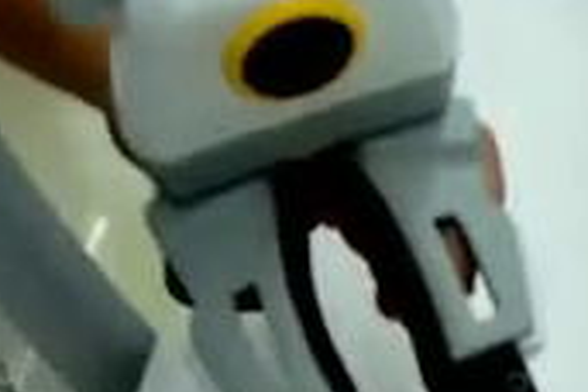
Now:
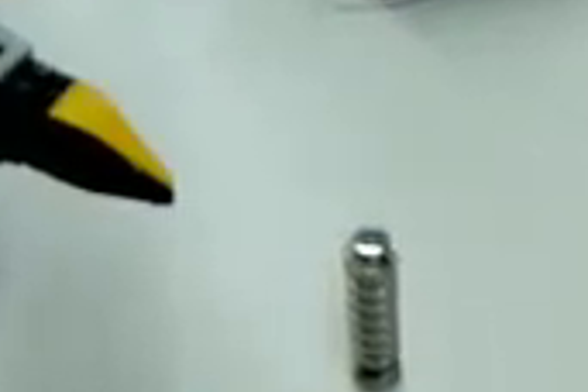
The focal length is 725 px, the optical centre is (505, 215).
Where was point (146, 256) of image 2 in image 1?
[559, 322]
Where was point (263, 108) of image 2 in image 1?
out of view
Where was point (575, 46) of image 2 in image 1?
out of view
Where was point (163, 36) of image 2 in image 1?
[544, 69]
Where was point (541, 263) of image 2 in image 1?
out of view
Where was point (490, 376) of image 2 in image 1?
out of view
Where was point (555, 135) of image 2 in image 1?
out of view
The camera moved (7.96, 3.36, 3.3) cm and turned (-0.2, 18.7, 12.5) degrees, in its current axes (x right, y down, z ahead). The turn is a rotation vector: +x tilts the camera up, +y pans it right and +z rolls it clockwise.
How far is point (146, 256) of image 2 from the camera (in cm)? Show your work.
Match in image 1: (559, 322)
Lens distortion: too large to triangulate
Depth: about 27.1 cm
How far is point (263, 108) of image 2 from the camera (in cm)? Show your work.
Match in image 1: out of view, so can't triangulate
Depth: about 37.7 cm
